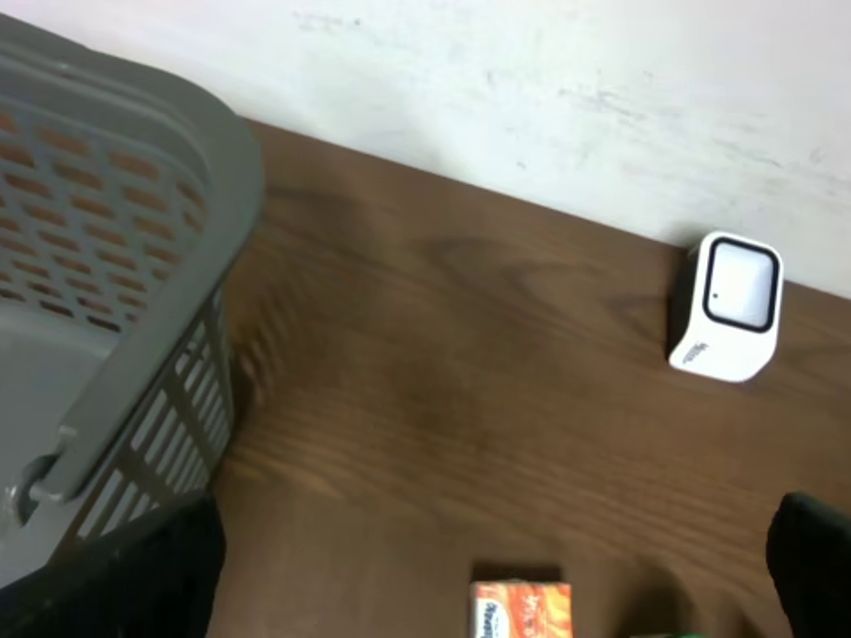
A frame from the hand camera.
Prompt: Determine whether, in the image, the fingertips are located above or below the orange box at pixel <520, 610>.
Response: Above.

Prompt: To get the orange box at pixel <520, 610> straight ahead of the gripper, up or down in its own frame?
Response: Down.

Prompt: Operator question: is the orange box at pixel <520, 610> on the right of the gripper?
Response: Yes.

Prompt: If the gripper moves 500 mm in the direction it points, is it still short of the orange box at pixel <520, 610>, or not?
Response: No.

